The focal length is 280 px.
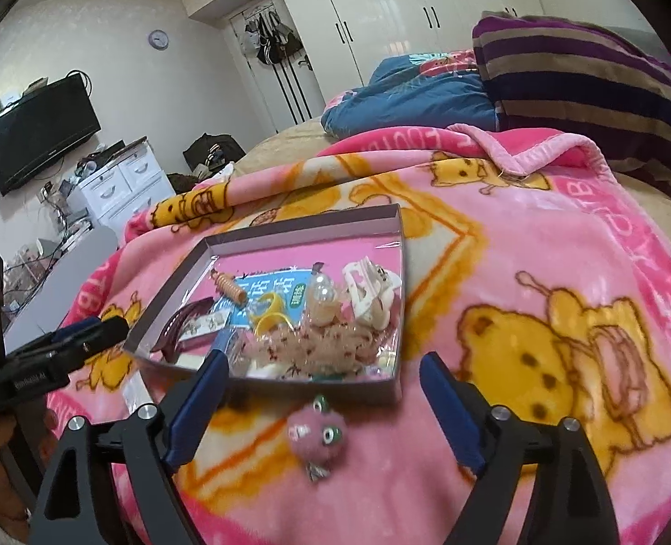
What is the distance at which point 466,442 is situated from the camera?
0.223 ft

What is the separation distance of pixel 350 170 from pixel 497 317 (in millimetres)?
364

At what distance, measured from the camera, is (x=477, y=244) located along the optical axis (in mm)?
278

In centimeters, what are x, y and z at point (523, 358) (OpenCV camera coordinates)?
(14.3, 6.4, 16.9)

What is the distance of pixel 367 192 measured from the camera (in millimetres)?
446

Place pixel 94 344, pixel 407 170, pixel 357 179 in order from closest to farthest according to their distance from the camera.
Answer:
pixel 94 344
pixel 407 170
pixel 357 179

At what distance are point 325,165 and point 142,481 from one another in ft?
1.639

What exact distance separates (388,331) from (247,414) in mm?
137

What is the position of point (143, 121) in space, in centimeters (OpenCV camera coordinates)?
(-142.9, -116.2, 149.6)

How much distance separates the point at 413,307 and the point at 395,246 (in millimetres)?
95

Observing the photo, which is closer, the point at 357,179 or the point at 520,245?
the point at 520,245

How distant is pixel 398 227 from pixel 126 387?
383 millimetres

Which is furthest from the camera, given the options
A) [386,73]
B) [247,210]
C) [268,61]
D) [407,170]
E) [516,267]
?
[268,61]

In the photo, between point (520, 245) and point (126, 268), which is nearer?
point (520, 245)

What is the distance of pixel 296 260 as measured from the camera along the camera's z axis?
13.91 inches

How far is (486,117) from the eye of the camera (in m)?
0.455

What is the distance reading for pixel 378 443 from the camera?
0.160 metres

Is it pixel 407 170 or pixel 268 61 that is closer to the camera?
pixel 407 170

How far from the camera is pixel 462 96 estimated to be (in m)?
0.456

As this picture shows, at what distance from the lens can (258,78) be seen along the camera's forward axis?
265.2cm

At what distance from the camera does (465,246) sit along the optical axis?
28.3cm

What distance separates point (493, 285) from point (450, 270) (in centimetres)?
4.9

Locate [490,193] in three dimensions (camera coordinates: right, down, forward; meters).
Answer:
(0.219, -0.113, 0.339)
